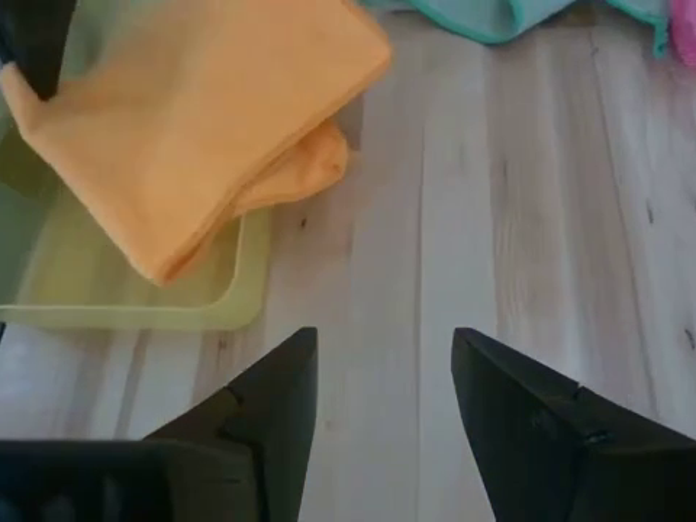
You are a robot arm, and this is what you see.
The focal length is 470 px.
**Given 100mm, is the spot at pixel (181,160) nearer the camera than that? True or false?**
False.

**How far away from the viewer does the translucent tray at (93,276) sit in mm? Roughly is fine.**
~316mm.

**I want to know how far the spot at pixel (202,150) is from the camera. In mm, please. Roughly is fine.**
~246mm.

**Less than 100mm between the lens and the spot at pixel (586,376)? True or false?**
False.

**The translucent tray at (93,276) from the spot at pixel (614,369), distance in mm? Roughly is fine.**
~326mm.

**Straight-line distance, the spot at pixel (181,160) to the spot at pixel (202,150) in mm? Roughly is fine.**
~12mm.

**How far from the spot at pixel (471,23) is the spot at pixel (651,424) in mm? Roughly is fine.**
~357mm.

